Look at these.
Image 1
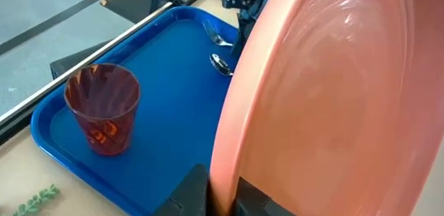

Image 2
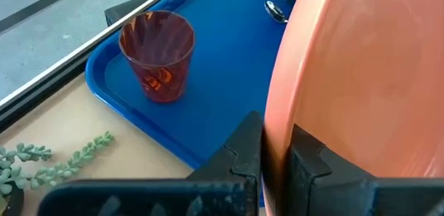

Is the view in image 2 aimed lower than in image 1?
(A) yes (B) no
A
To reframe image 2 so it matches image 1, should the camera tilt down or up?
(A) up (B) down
A
